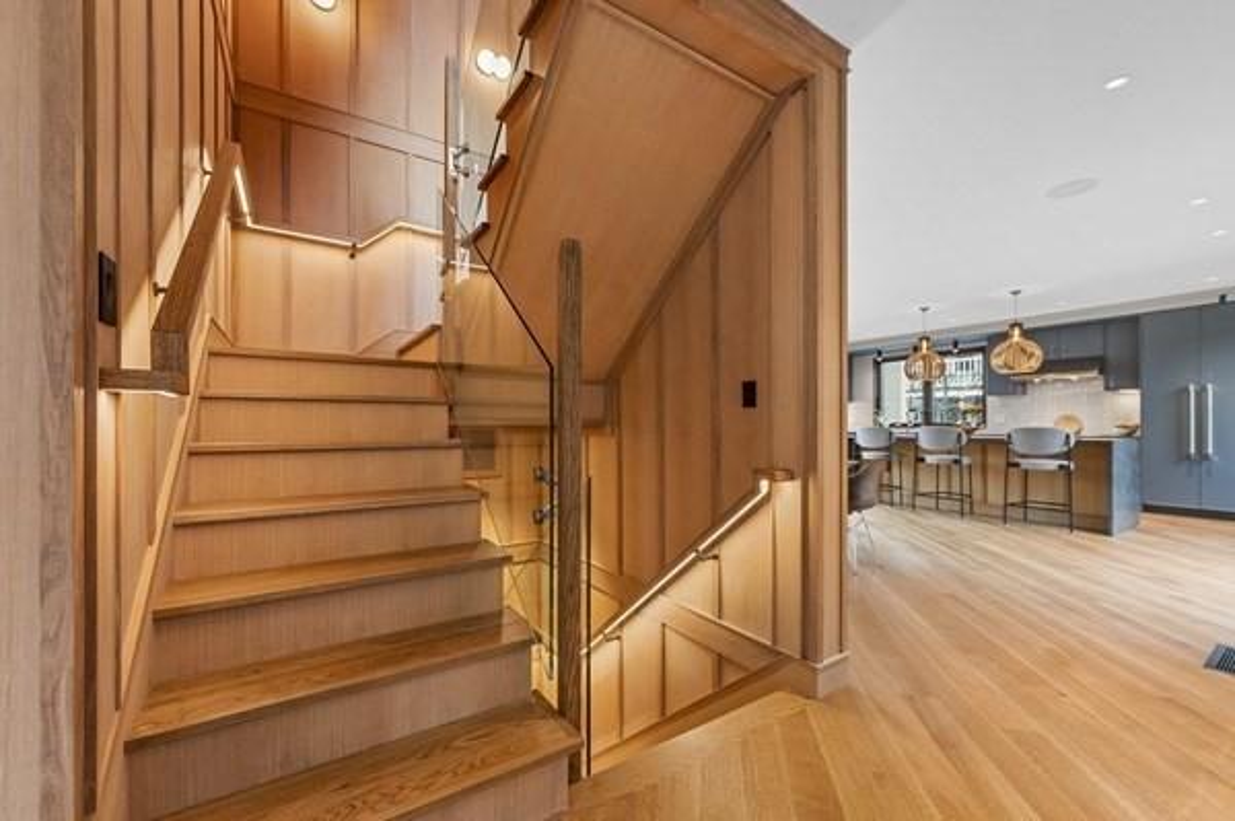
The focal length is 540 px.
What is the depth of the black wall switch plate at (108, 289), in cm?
109.7
